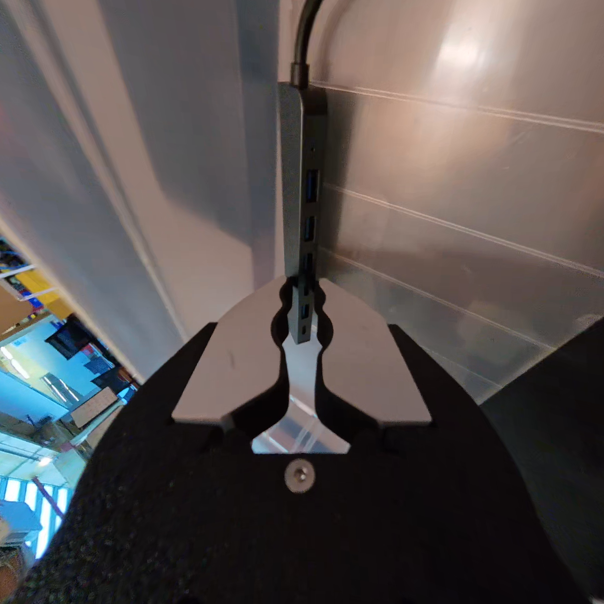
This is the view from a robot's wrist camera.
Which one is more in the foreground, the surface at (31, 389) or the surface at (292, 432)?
surface at (292, 432)

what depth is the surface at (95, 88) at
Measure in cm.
17.2

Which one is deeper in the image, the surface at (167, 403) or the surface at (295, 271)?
surface at (295, 271)

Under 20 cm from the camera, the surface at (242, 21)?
Yep.

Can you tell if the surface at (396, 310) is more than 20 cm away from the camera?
Nope.

